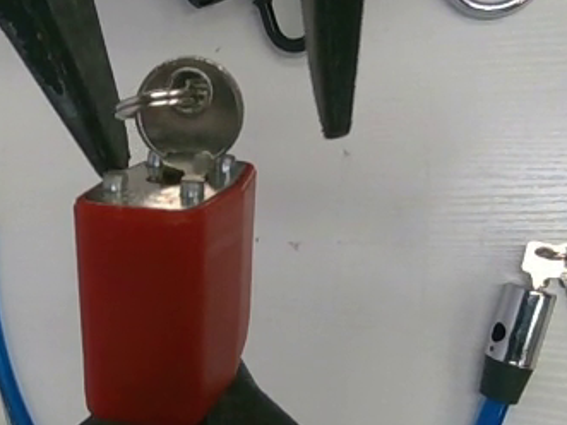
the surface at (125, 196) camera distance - 8.1 centimeters
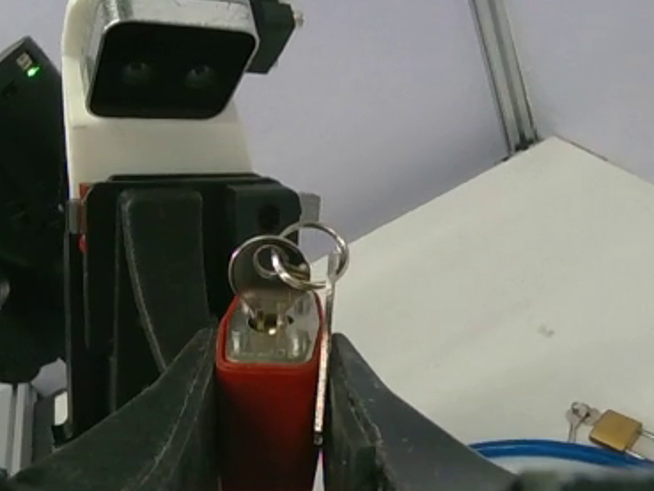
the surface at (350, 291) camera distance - 78.6 centimeters
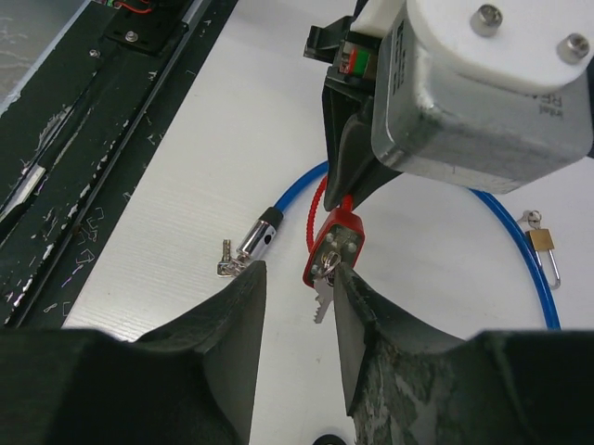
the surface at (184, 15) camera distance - 48.6 centimeters
